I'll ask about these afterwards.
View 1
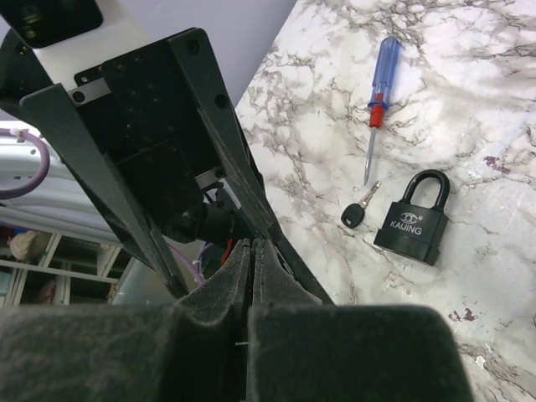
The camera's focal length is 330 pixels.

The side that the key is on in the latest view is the right.
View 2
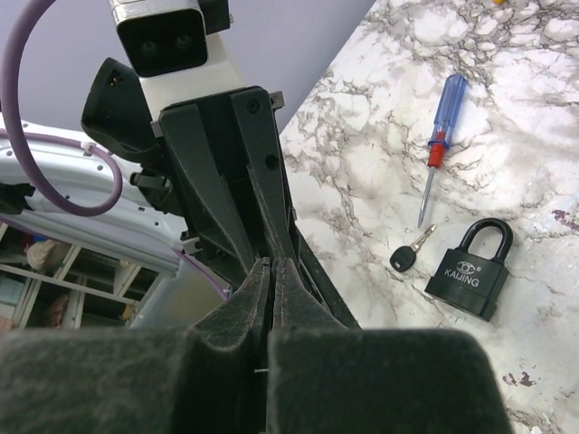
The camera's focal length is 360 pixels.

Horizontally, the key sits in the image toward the right.
